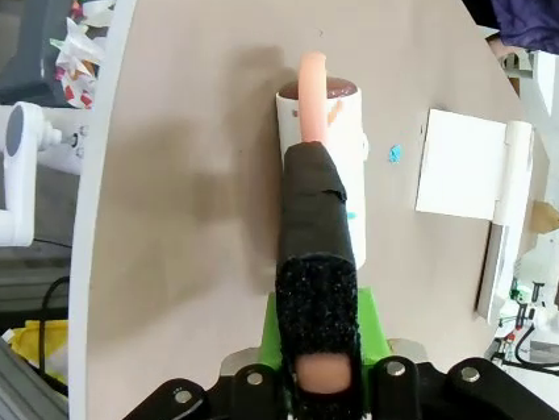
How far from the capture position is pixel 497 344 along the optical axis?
94.57 inches

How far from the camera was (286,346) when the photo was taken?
0.363 feet

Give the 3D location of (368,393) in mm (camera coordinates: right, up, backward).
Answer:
(21, -44, -107)

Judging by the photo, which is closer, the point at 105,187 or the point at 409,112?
the point at 105,187

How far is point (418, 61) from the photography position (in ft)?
1.332

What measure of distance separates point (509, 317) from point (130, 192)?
2.338m

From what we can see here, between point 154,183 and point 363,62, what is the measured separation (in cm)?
19.2

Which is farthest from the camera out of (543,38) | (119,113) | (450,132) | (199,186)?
(543,38)

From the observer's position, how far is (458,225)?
24.09 inches

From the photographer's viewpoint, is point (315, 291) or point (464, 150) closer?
point (315, 291)

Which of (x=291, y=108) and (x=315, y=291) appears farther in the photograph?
(x=291, y=108)

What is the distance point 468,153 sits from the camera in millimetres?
450

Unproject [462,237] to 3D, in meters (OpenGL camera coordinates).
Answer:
(0.263, -0.041, -0.650)

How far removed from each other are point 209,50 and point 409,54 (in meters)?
0.237

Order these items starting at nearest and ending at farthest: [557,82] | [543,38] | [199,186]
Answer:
[199,186] → [543,38] → [557,82]

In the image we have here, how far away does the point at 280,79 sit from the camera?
9.95 inches

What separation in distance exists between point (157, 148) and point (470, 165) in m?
0.354

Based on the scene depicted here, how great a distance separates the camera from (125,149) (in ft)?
0.598

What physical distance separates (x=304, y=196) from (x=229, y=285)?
0.126 m

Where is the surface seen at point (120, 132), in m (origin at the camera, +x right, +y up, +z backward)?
(-0.063, 0.030, -0.179)

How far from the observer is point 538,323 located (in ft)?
6.652

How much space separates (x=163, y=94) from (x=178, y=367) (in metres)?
0.131

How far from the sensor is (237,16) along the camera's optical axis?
0.216 metres
